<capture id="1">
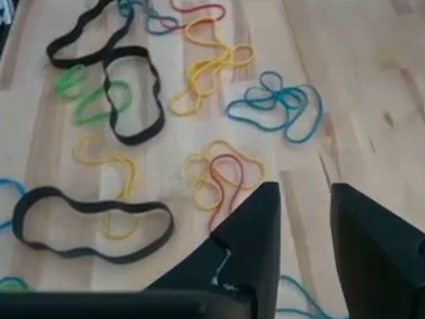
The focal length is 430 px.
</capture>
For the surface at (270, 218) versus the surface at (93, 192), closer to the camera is the surface at (270, 218).
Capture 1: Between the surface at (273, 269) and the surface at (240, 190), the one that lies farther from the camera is the surface at (240, 190).
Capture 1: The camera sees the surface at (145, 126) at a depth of 19 in.
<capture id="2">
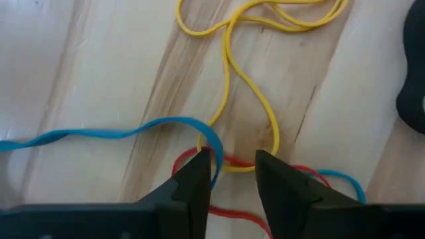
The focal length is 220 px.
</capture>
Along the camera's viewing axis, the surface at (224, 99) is 5 in out.
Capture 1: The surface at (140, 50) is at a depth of 21 in.
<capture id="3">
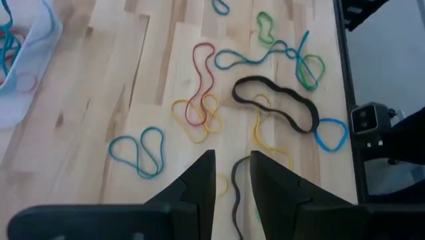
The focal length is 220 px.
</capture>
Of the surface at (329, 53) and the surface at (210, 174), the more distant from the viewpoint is the surface at (329, 53).
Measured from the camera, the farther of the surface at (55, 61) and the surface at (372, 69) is the surface at (372, 69).
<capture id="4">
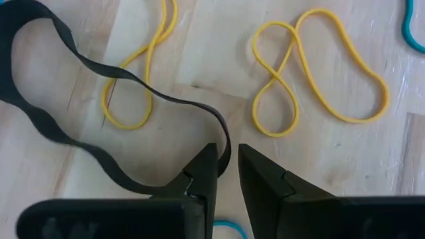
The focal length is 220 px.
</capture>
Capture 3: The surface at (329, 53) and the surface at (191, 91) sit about 11 in from each other.
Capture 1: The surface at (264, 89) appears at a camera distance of 19 in.
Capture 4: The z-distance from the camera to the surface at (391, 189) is 5 in.
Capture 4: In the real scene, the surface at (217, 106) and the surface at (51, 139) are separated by 4 in, point to point.
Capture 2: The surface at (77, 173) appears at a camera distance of 5 in.
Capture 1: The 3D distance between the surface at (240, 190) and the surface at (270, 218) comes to 13 in.
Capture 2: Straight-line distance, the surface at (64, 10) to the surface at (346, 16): 6 in.
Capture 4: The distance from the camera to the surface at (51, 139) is 5 in.
